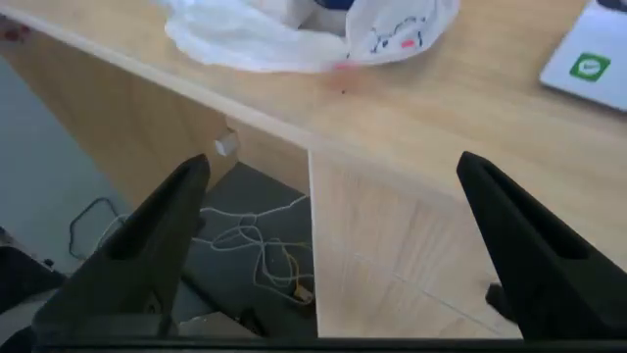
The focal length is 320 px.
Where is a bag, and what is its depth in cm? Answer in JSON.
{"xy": [293, 35], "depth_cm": 25.0}
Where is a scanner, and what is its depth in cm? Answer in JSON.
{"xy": [593, 64], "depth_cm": 22.2}
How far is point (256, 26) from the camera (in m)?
0.27
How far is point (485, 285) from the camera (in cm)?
24.5
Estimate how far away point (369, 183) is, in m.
0.23
